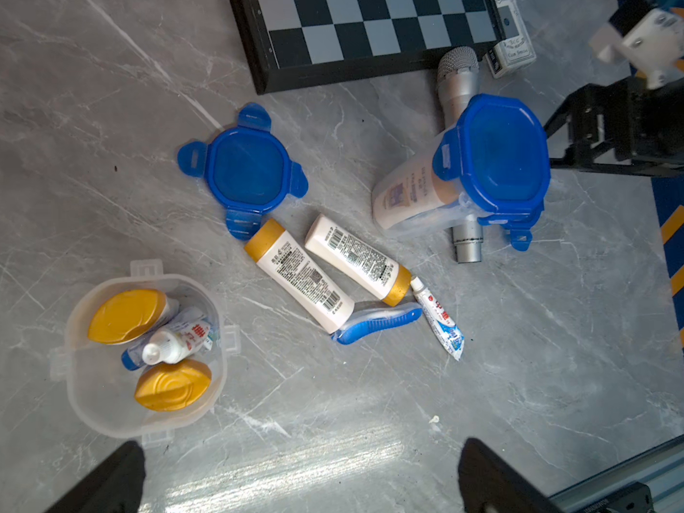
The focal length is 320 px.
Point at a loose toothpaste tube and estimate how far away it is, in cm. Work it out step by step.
Location: (440, 320)
Edges: (412, 281), (461, 353)
Span in pixels = sqrt((461 - 412)^2 + (353 - 281)^2) = 87 px
True span ≈ 10.0 cm
Depth = focal length * true span / span in pixels = 320 * 10.0 / 87 = 36.8 cm
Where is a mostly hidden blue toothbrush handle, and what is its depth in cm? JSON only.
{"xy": [129, 359], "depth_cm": 19.1}
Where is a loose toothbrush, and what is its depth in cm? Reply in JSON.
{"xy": [377, 323], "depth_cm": 34.3}
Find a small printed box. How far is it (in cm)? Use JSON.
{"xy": [510, 43], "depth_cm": 42.7}
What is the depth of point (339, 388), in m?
0.34
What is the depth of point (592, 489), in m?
0.43
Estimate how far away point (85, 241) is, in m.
0.28
